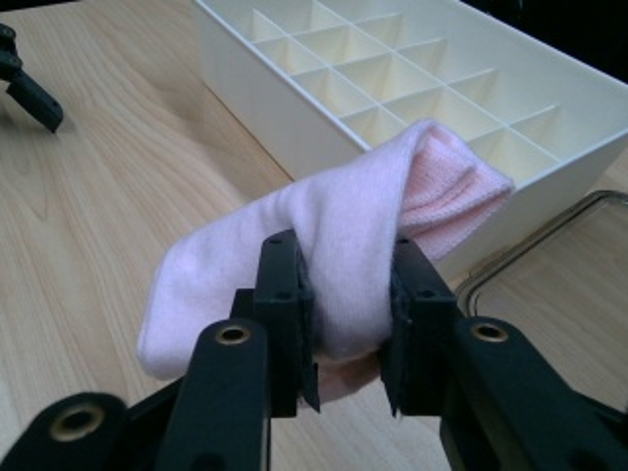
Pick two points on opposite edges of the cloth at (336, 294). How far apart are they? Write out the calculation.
Actual size ≈ 5.0 cm
Endpoints: (284, 189), (376, 373)
Size in pixels = sqrt((376 - 284)^2 + (373 - 189)^2) = 206 px
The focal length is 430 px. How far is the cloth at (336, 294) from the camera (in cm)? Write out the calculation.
Distance = focal length * actual size / size in pixels = 430 * 5.0 / 206 = 10.4 cm
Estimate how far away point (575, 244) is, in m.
0.280
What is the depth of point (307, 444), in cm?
18.7
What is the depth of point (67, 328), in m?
0.215
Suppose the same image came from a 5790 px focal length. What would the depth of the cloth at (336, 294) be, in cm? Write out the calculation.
Distance = focal length * actual size / size in pixels = 5790 * 5.0 / 206 = 140.5 cm
